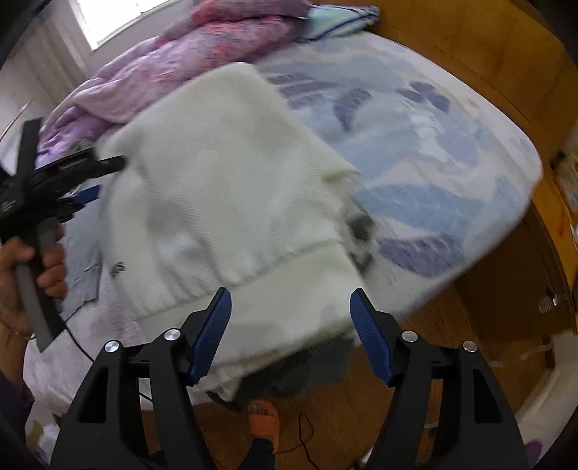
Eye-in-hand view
Q1. camera to the spot at pixel column 296, row 147 distance pls
A1. about 19.6 cm

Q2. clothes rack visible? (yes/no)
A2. no

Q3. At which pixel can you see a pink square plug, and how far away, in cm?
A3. I can't find the pink square plug in this picture.

Q4. depth from camera for the spot at pixel column 242, row 105
A4. about 18.8 cm

Q5. What depth would a depth sensor at the camera report for the bed at column 434, row 152?
A5. about 34.4 cm

